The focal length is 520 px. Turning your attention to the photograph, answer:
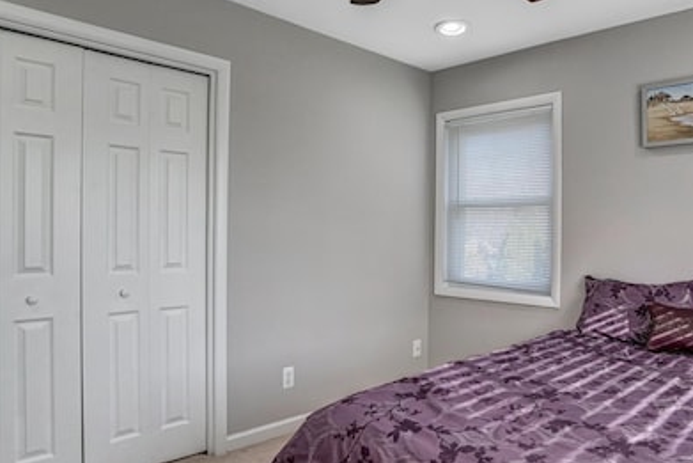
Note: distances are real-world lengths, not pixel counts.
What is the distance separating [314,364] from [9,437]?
1.53 m

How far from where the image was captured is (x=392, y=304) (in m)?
3.82

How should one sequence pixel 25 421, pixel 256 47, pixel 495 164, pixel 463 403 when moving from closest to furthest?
pixel 463 403 → pixel 25 421 → pixel 256 47 → pixel 495 164

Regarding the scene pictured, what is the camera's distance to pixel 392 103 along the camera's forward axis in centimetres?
379

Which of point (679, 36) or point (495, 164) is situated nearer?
point (679, 36)

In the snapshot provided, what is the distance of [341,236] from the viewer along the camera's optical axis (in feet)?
11.5

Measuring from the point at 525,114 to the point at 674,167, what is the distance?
107 cm

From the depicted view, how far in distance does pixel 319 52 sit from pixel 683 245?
247cm

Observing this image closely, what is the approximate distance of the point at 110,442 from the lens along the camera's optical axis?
2.69 m

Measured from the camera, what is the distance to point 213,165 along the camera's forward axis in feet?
9.70

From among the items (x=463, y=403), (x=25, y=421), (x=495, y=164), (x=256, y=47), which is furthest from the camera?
(x=495, y=164)

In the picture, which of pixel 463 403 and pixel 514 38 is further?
pixel 514 38

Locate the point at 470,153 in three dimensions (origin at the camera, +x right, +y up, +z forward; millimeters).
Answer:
(951, 592, 3837)

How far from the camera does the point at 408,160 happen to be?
390 cm

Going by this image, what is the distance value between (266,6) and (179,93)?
698mm

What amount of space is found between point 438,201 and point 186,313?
2.01 m

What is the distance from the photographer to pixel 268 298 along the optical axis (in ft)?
10.3

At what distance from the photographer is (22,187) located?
8.07ft

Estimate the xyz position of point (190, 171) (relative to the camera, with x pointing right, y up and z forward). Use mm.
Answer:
(-806, 320, 2914)

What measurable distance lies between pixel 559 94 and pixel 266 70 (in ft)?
6.01

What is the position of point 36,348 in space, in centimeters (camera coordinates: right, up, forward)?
(-133, -51, 250)

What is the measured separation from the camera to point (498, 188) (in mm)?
3631
